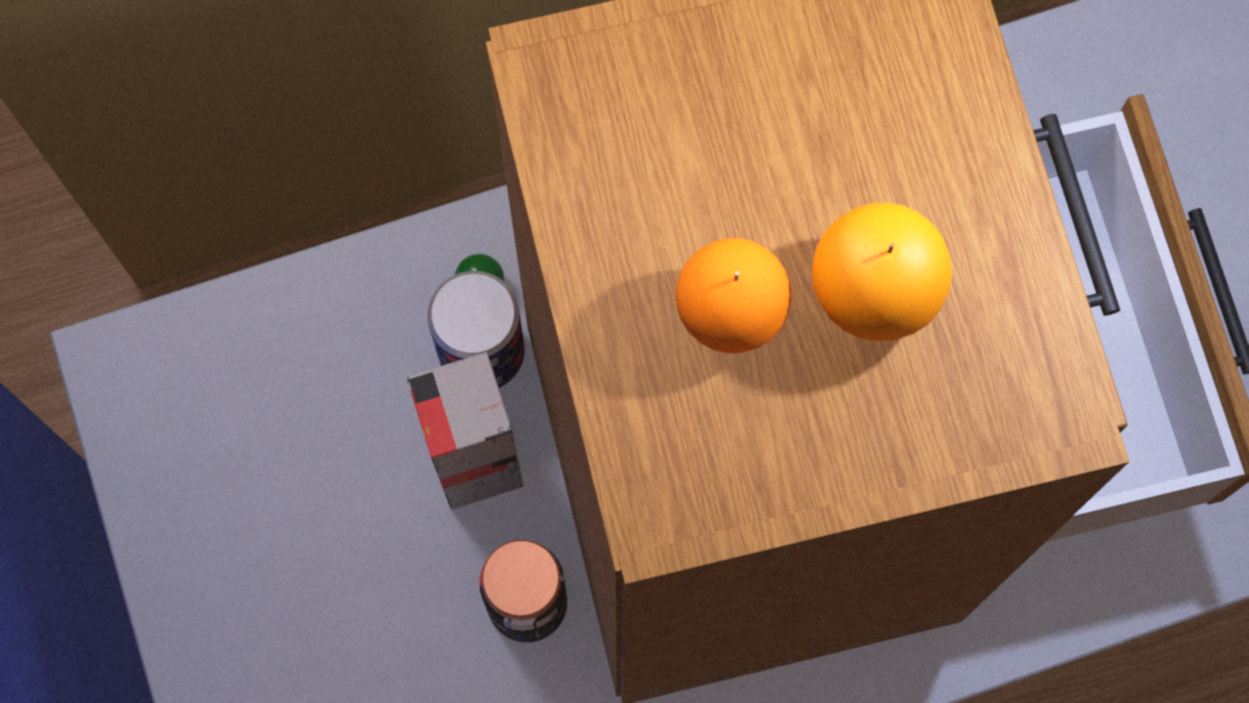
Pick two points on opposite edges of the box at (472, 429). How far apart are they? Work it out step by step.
Real size ≈ 6.4 cm
Edges: (426, 444), (508, 418)
Apparent size = √((508 − 426)² + (444 − 418)²) = 86 px
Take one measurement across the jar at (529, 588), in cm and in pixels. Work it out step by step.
Real size ≈ 6.4 cm
Edges: (484, 604), (564, 577)
Apparent size = √((564 − 484)² + (604 − 577)²) = 84 px
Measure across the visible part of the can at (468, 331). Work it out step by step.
Real size ≈ 7.1 cm
Edges: (432, 337), (520, 323)
Apparent size = √((520 − 432)² + (337 − 323)²) = 89 px
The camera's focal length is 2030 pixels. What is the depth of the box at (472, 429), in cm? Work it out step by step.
Distance = focal length × real size ÷ apparent size = 2030 × 6.4 ÷ 86 = 151.1 cm
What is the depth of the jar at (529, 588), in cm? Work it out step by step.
Distance = focal length × real size ÷ apparent size = 2030 × 6.4 ÷ 84 = 154.7 cm
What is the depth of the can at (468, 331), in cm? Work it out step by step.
Distance = focal length × real size ÷ apparent size = 2030 × 7.1 ÷ 89 = 161.9 cm
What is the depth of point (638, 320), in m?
1.145
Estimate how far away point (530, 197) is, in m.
1.166
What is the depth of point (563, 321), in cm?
114.5
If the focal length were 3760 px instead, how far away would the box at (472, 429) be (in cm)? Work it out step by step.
Distance = focal length × real size ÷ apparent size = 3760 × 6.4 ÷ 86 = 279.8 cm
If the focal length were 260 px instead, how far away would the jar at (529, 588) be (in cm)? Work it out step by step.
Distance = focal length × real size ÷ apparent size = 260 × 6.4 ÷ 84 = 19.8 cm
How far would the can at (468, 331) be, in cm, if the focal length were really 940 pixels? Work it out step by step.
Distance = focal length × real size ÷ apparent size = 940 × 7.1 ÷ 89 = 75.0 cm
